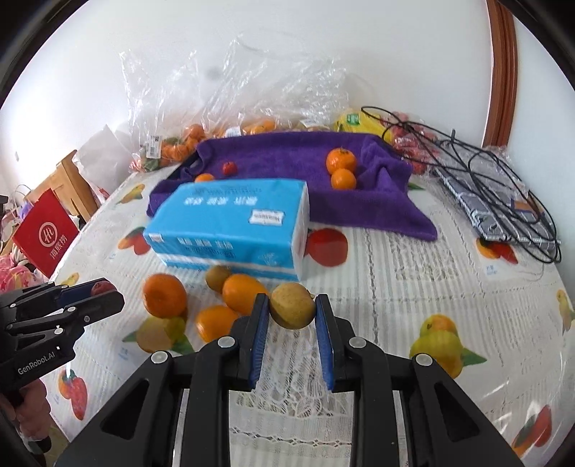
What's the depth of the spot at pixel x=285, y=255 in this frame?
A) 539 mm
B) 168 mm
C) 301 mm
B
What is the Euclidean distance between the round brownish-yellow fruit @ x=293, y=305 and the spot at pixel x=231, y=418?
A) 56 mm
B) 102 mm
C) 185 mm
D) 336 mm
B
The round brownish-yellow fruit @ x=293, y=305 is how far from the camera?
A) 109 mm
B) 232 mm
A
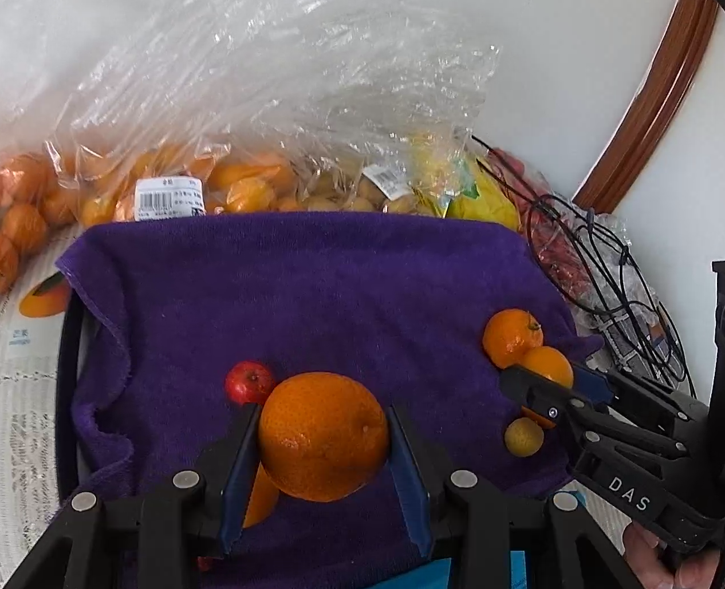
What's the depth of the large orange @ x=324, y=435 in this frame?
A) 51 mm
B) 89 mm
B
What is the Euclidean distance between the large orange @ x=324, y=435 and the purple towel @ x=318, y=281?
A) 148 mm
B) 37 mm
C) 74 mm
A
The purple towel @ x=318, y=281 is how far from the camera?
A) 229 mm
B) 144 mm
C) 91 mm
A
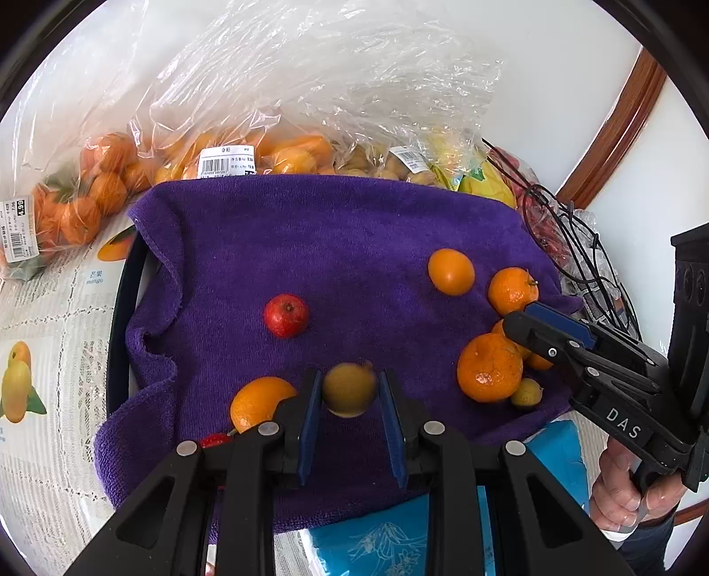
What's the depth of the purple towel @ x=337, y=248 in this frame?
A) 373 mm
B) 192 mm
B
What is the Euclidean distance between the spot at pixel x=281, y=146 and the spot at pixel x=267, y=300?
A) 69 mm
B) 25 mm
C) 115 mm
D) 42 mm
C
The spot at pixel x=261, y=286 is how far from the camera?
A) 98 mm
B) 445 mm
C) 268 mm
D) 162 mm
D
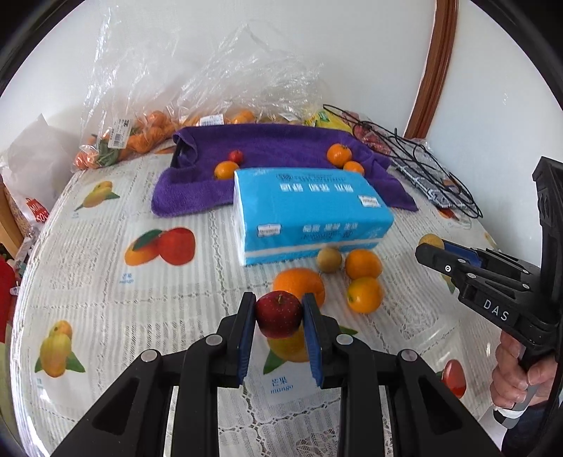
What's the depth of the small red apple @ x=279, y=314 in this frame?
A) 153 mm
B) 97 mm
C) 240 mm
B
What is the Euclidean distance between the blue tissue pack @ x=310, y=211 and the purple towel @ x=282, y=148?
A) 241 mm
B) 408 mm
A
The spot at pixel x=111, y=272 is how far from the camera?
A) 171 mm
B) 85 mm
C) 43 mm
A
